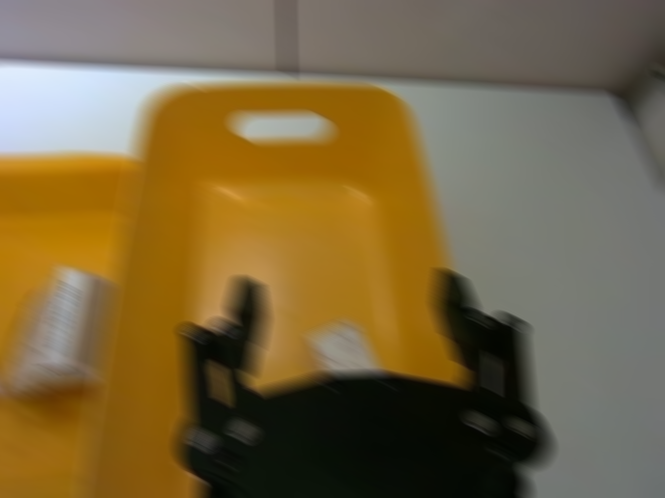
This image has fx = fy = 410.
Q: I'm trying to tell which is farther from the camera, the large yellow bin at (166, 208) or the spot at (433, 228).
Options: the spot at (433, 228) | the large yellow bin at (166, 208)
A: the large yellow bin at (166, 208)
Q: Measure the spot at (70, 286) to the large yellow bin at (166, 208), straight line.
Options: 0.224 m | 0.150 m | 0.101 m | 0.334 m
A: 0.101 m
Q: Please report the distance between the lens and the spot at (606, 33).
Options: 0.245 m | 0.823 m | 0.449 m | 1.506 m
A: 0.449 m
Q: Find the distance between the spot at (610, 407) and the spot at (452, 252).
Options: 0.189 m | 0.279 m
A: 0.189 m
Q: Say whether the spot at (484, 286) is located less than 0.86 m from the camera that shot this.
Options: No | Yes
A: Yes
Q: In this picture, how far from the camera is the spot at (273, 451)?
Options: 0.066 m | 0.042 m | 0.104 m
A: 0.104 m
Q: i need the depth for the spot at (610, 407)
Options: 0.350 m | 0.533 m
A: 0.350 m
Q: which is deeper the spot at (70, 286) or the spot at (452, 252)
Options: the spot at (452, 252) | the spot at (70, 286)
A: the spot at (452, 252)
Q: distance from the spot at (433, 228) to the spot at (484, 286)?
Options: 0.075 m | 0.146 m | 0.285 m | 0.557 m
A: 0.146 m
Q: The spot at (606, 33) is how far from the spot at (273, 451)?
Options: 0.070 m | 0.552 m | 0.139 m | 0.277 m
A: 0.552 m
